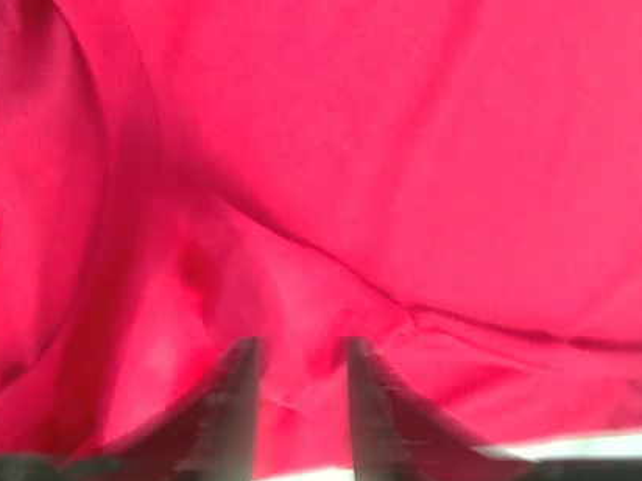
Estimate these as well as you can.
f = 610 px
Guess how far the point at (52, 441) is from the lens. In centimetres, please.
Approximately 23.5cm.
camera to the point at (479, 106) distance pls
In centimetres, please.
That's 29.7cm.
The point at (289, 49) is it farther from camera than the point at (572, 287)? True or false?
False.
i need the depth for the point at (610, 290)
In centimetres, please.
It's about 43.0cm away.
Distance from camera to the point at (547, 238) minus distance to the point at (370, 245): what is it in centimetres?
My estimate is 7.5cm.
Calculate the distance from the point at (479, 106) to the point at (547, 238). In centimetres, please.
The distance is about 11.3cm.
